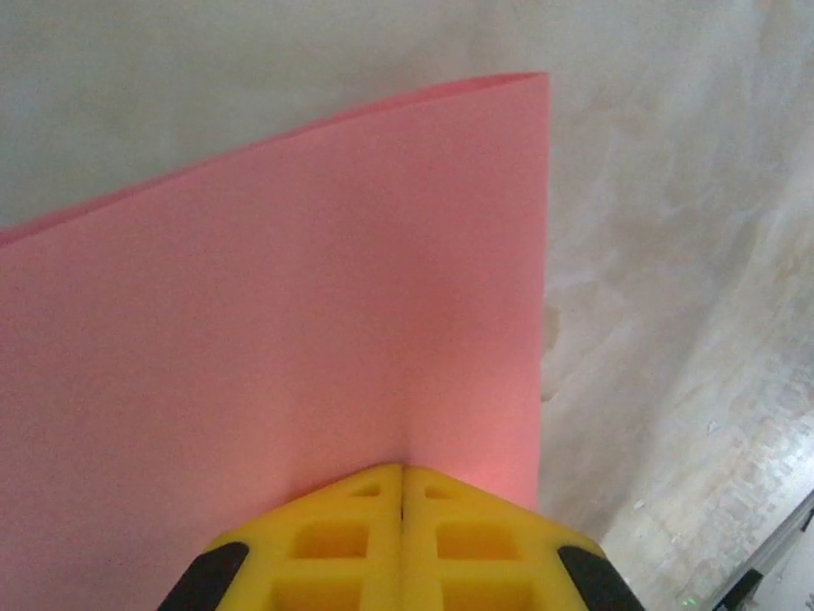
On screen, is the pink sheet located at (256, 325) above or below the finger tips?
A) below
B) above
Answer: B) above
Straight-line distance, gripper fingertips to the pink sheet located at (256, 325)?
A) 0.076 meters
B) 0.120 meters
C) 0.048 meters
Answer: C) 0.048 meters
